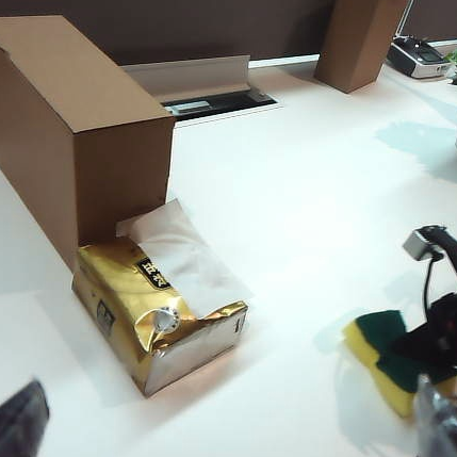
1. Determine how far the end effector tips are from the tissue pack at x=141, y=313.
~12.7 inches
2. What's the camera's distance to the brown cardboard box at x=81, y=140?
~15.0 inches
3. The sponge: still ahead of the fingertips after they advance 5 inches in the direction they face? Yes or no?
yes
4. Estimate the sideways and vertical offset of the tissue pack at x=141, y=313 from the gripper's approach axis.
4.1 inches to the left, 7.5 inches down
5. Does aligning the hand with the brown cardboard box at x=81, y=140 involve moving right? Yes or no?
no
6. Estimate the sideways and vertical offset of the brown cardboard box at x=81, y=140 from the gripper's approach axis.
5.8 inches to the left, 2.4 inches down
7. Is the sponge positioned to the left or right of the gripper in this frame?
right
